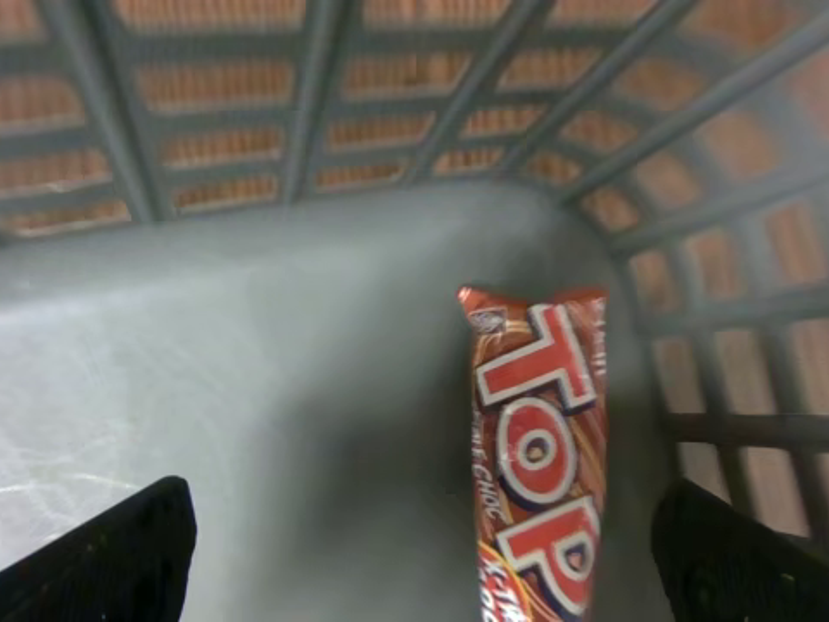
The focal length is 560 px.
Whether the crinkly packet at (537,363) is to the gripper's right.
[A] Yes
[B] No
A
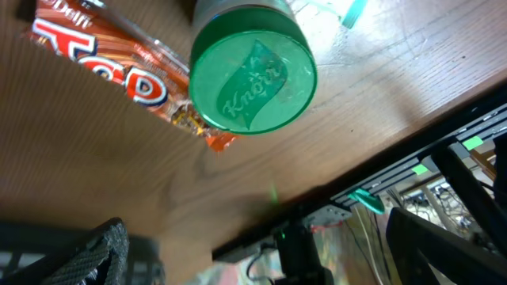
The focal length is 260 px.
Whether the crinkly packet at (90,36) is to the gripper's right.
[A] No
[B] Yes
A
